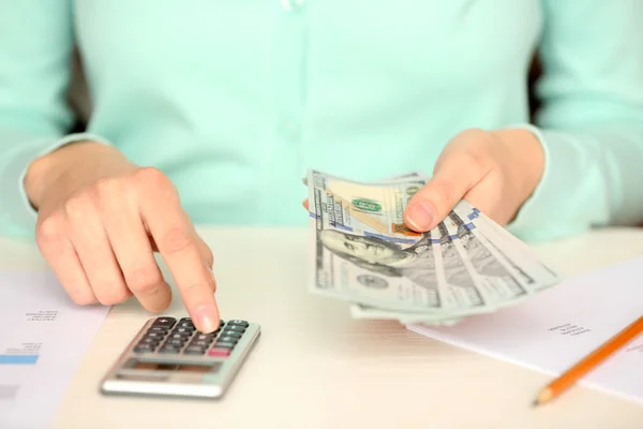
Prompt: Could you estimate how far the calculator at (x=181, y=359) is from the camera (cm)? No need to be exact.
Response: That's 58 cm.

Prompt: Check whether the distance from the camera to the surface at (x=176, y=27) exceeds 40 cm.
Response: Yes.

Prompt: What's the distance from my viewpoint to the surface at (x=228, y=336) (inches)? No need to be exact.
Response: It's 24 in away.

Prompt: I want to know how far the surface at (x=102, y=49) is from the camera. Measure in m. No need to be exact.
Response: Somewhere near 0.85 m.

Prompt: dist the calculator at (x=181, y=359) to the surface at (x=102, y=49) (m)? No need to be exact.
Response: Close to 0.35 m.

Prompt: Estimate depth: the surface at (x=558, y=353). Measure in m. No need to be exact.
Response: Looks like 0.60 m.

